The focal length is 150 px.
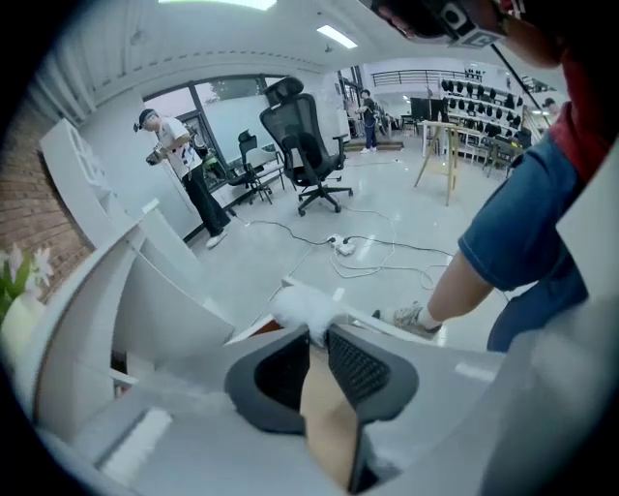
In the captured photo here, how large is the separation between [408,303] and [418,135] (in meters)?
6.028

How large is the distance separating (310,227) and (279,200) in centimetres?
101.0

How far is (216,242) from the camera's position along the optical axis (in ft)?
5.135

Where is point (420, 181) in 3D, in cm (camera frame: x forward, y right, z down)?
(148.0, 134.1, -87.2)

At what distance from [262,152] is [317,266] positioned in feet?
6.618

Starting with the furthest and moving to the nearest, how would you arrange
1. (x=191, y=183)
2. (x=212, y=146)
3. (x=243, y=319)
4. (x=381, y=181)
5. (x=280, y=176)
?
1. (x=280, y=176)
2. (x=212, y=146)
3. (x=381, y=181)
4. (x=191, y=183)
5. (x=243, y=319)

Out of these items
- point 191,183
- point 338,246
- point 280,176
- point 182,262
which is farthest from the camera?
point 280,176

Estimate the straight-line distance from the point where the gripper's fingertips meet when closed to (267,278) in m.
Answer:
0.927

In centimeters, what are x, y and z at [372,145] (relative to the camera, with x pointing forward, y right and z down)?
(303.8, 150.4, -264.4)

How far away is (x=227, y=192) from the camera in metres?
2.356

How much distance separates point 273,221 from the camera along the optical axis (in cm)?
156.2

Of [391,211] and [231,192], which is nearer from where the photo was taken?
[391,211]

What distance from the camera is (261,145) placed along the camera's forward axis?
270.7 cm

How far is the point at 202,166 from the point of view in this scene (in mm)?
1292

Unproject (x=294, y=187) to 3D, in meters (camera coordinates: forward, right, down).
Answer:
(2.209, -0.288, -1.022)

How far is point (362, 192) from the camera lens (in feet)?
5.094

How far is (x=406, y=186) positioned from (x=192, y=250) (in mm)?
2851

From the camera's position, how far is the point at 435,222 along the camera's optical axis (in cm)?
94.5

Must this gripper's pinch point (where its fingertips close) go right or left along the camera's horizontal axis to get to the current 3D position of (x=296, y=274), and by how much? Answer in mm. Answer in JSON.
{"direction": "left", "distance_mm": 112}

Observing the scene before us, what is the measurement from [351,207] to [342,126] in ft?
12.252

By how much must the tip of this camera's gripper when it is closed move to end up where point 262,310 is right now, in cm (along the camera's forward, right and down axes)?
(69.0, -30.2, 29.3)

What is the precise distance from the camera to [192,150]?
1107mm

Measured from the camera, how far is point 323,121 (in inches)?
114.67

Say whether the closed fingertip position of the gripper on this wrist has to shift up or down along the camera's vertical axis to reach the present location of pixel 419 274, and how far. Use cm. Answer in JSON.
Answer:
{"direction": "down", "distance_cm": 7.5}

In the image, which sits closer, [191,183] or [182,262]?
[182,262]

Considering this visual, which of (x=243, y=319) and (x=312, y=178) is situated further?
(x=312, y=178)

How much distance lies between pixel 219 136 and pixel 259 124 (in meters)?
0.977
